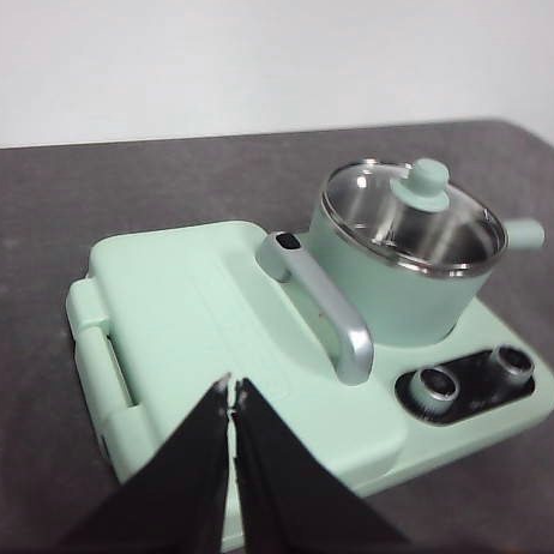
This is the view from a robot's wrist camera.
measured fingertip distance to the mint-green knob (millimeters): 363
